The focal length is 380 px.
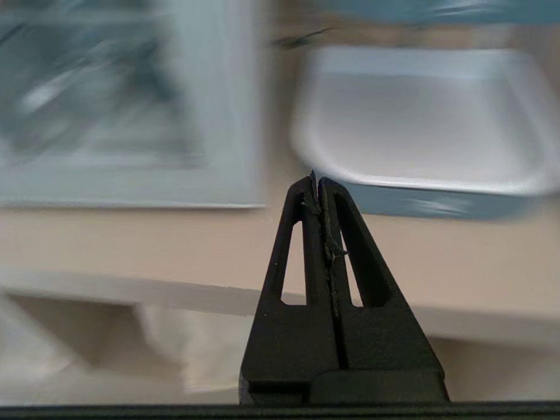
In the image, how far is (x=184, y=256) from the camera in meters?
0.46

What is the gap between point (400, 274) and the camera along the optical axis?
0.43 meters

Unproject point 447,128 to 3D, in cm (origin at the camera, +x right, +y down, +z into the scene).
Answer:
(25.9, -12.7, 58.0)

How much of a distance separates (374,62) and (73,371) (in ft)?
2.96

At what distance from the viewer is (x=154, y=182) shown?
463mm

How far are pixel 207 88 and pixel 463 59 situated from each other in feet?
1.63

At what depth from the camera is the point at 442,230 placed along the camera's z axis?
0.47 metres

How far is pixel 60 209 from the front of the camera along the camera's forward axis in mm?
525

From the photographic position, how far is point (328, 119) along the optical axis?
1.919 ft

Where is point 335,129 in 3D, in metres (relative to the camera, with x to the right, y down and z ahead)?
(0.085, -0.123, 0.574)

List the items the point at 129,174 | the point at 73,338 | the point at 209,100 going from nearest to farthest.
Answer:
the point at 209,100, the point at 129,174, the point at 73,338

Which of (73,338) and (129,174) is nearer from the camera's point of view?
(129,174)

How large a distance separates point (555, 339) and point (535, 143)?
0.816 feet

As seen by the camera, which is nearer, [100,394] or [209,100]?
[209,100]

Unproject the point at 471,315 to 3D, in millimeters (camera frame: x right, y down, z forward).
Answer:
(206, 114, 404)

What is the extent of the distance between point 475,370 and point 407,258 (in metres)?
0.41

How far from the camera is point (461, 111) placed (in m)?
0.60

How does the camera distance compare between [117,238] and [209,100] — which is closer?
[209,100]

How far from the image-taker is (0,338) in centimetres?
86.0

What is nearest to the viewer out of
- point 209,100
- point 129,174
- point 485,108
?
point 209,100

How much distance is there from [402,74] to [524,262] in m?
0.39

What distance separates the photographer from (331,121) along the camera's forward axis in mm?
584

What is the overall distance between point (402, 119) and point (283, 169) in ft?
0.69
